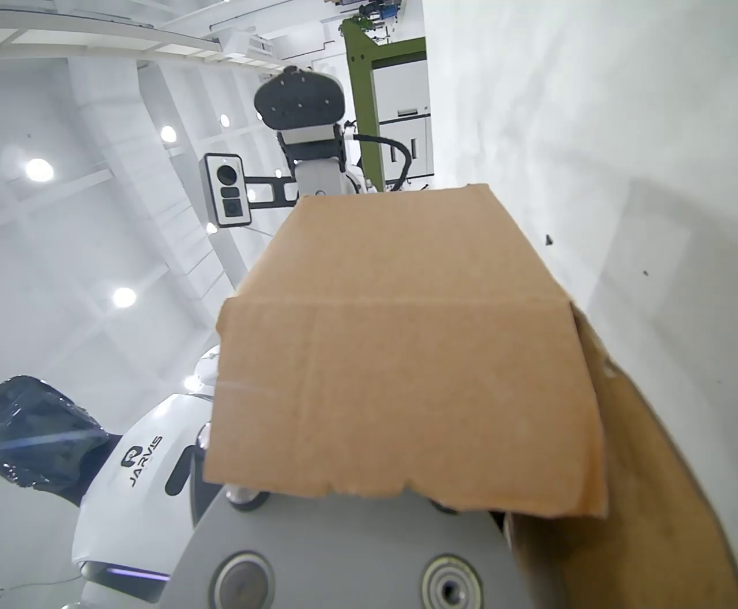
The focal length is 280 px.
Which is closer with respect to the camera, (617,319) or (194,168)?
(617,319)

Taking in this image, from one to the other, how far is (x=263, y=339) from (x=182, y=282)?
523.7 centimetres

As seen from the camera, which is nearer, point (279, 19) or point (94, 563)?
point (94, 563)

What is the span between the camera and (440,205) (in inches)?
3.88

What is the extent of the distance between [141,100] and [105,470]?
5491mm

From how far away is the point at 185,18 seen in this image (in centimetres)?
361.5

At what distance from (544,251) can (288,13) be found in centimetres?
563.3

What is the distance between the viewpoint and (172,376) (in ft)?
13.888

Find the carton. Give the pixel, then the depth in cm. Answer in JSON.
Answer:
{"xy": [403, 369], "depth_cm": 6.0}

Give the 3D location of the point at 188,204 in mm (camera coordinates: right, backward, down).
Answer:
(-2852, -4438, -1423)

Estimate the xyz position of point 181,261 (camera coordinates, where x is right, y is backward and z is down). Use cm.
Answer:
(-285.5, -427.0, -46.4)

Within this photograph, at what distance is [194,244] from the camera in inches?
177.18

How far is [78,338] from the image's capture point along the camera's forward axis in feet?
10.691

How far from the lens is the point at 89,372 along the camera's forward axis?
130.37 inches

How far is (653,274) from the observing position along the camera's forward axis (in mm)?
95

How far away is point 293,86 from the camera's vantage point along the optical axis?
15.5 centimetres

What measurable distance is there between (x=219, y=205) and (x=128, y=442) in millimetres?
421

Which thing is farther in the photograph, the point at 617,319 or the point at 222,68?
the point at 222,68
